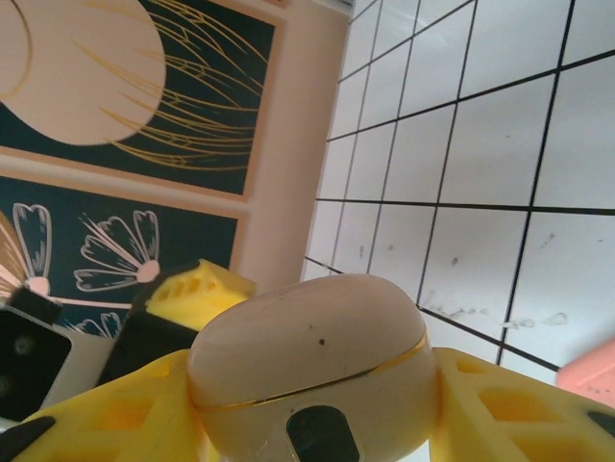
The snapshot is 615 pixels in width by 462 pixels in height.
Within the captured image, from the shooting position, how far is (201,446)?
0.272ft

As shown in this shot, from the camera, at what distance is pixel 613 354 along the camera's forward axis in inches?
7.59

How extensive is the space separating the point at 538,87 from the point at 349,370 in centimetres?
29.9

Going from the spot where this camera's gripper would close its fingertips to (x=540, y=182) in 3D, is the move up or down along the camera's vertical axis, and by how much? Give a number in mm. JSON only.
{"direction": "up", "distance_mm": 72}

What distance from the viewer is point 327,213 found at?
60.0 cm

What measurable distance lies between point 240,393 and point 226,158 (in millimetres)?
632

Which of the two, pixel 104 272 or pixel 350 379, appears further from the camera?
pixel 104 272

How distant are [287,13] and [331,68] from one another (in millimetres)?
121

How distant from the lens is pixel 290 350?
7.2 centimetres

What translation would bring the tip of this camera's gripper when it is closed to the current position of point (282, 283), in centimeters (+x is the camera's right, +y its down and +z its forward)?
(-5.0, 5.7, 62.4)

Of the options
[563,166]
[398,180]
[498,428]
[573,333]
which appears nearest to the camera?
[498,428]

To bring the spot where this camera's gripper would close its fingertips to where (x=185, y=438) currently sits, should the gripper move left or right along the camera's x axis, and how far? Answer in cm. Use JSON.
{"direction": "left", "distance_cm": 2.6}

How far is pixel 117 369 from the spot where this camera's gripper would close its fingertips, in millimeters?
149

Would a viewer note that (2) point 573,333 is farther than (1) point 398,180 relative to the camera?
No

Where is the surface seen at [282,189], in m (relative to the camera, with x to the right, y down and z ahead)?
(-0.047, -0.085, 0.703)

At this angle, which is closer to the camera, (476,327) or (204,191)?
(476,327)

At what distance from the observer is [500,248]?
0.949 ft

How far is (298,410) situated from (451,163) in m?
0.330

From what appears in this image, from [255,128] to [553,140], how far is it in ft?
1.669

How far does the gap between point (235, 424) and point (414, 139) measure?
1.285 feet

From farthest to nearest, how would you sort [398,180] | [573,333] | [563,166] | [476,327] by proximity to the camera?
[398,180] > [476,327] > [563,166] > [573,333]

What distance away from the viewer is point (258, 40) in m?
0.667

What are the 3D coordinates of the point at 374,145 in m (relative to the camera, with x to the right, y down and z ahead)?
(0.087, -0.116, 0.494)

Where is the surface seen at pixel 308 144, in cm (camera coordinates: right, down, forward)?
(0.3, -16.8, 71.0)

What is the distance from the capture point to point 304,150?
709mm

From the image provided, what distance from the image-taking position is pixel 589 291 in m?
0.225

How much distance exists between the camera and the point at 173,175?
0.641 meters
